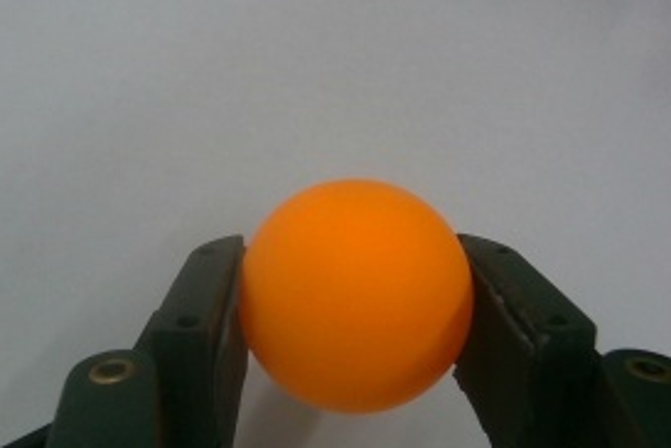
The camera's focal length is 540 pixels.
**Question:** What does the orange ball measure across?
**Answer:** 1.3in.

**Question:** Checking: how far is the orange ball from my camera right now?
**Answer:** 2.7in.

